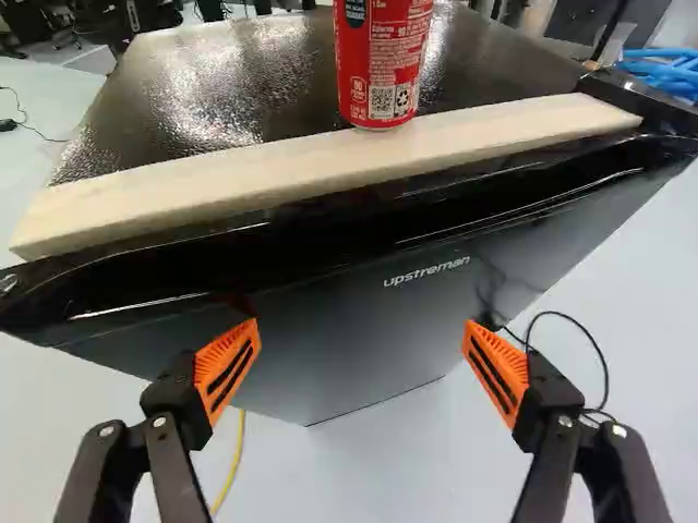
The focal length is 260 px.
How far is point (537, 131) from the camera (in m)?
0.19
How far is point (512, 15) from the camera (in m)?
2.40
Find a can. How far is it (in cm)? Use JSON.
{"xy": [383, 60], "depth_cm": 14.9}
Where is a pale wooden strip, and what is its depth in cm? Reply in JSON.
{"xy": [262, 170], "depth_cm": 16.4}
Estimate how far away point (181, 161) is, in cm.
17.0
